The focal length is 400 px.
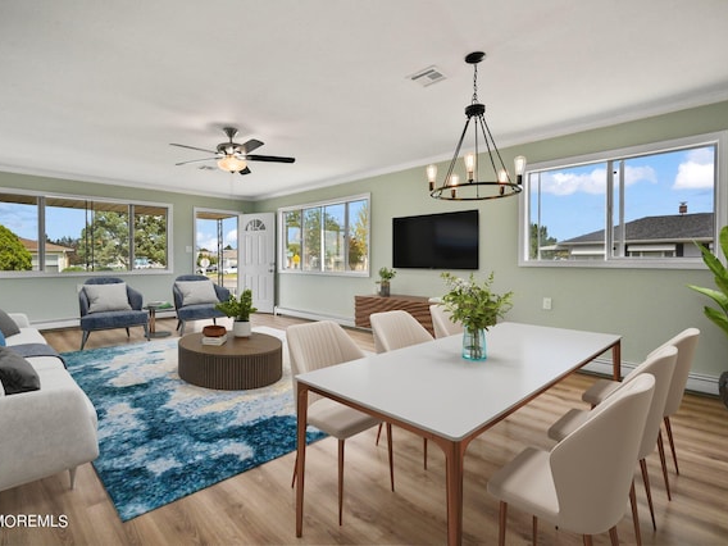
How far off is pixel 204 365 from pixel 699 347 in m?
4.40

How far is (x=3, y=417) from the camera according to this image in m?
1.67

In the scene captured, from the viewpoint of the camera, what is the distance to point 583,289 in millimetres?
4225

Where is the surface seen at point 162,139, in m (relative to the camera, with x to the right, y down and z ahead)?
(-2.34, -1.55, 4.49)

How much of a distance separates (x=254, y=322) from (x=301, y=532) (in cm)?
568

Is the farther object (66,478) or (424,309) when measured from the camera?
(424,309)

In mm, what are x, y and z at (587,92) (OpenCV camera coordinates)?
(1886, -1525, 3426)

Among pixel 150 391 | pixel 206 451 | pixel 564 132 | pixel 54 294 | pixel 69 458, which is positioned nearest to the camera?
pixel 69 458

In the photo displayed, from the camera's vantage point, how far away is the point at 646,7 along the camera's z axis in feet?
7.48

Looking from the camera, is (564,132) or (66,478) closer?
(66,478)

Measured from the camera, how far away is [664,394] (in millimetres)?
1608

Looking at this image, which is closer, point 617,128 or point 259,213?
point 617,128

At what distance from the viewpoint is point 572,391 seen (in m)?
3.66

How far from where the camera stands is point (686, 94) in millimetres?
3490

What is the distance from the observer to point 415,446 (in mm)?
2559

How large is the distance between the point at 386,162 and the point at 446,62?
115 inches

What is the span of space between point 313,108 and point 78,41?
1815 millimetres

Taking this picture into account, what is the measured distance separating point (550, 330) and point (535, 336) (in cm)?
29

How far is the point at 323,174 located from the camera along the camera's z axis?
21.5 feet

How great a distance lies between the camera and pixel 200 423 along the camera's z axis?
2790 millimetres

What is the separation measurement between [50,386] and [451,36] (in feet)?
10.9

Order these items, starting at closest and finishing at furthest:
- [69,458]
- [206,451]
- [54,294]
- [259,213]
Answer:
[69,458]
[206,451]
[54,294]
[259,213]

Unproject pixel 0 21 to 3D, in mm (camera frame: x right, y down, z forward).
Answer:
(-2160, -1495, 2272)
